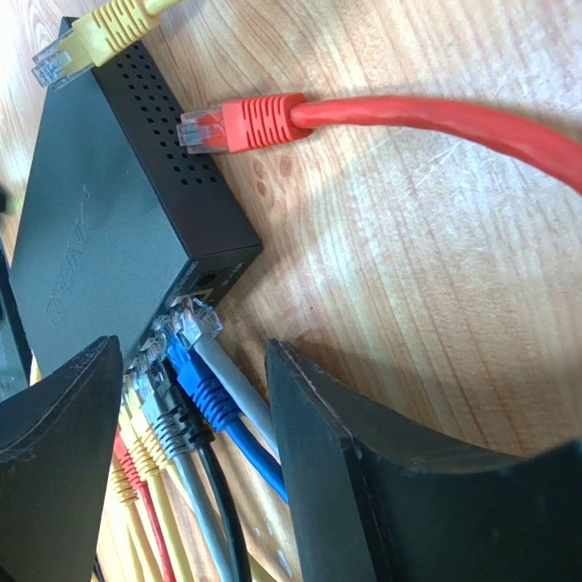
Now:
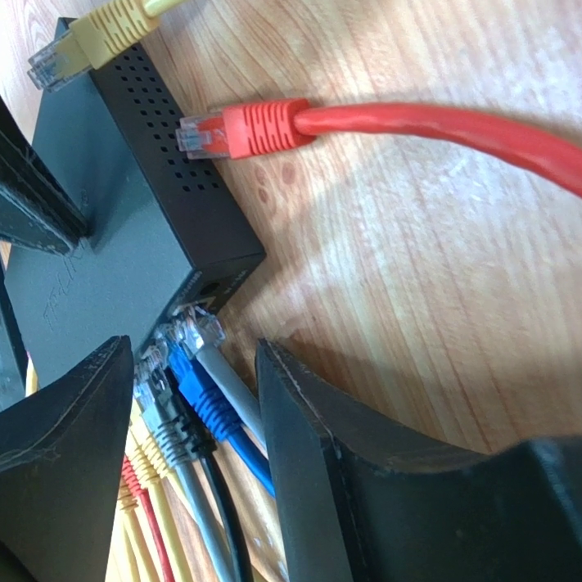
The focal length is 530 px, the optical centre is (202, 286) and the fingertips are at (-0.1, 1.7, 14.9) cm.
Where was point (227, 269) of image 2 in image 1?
[224, 260]
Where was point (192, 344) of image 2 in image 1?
[190, 335]
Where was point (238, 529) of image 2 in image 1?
[235, 518]
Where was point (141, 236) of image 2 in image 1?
[140, 228]
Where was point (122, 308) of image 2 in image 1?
[122, 300]
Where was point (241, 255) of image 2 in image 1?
[238, 247]
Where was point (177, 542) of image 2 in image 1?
[176, 534]
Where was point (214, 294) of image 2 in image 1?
[211, 285]
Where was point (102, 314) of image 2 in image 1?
[103, 307]
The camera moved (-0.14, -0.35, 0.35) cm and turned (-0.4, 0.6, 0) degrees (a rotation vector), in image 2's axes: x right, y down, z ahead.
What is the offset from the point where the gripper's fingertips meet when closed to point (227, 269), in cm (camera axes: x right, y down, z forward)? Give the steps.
Same point in image 1: (224, 260)
Lens distortion: small
Corrected for the turn = (224, 260) rotated by (0.4, -0.6, 0) degrees = (218, 256)
Parallax in y = 256 - 269 = -13 px
Pixels from centre = 256 - 286 = -30 px
Depth = (focal length × move down - pixels from centre × move ahead) / parallax = (530 × (-0.35) - (-30) × 0.35) / (-13) = (-185.5 - (-10.5)) / (-13) = -175 / (-13) = 13.5 cm
Right of the camera = (x - centre x) × depth / focal length = (227 - 202) × 13.5 / 530 = 0.6 cm
Down from the camera = (y - centre y) × depth / focal length = (269 - 286) × 13.5 / 530 = -0.4 cm
Offset = (right, down, depth) - fingertips = (0.6, -0.4, 13.5) - (-0.1, 1.7, 14.9) = (0.7, -2.1, -1.4) cm
Is that point where the fingertips would close? no
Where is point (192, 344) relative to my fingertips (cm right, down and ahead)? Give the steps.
Same point in image 1: (190, 335)
Lens distortion: small
Corrected for the turn = (190, 335) rotated by (0.4, -0.6, 0) degrees = (184, 331)
Parallax in y = 331 - 344 = -13 px
Pixels from centre = 331 - 286 = 45 px
Depth = (focal length × move down - pixels from centre × move ahead) / parallax = (530 × (-0.35) - 45 × 0.35) / (-13) = (-185.5 - 15.75) / (-13) = -201.25 / (-13) = 15.5 cm
Right of the camera = (x - centre x) × depth / focal length = (192 - 202) × 15.5 / 530 = -0.3 cm
Down from the camera = (y - centre y) × depth / focal length = (344 - 286) × 15.5 / 530 = 1.7 cm
Offset = (right, down, depth) - fingertips = (-0.3, 1.7, 15.5) - (-0.1, 1.7, 14.9) = (-0.2, 0.0, 0.6) cm
Is that point where the fingertips would close? yes
